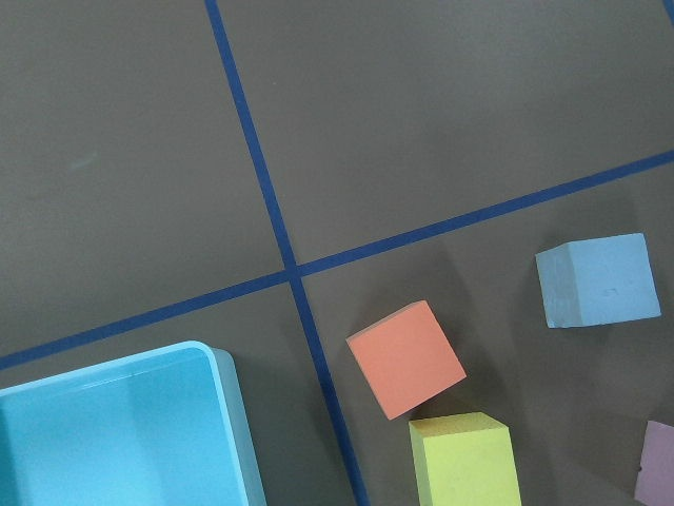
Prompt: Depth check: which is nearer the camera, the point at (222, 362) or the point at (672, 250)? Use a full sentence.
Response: The point at (222, 362) and the point at (672, 250) differ in depth, and the closer of them is the point at (222, 362).

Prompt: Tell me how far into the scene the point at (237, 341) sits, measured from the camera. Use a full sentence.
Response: The point at (237, 341) is at a depth of 0.394 m.

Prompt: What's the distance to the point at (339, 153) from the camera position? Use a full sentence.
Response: The picture puts the point at (339, 153) at a depth of 0.416 m.

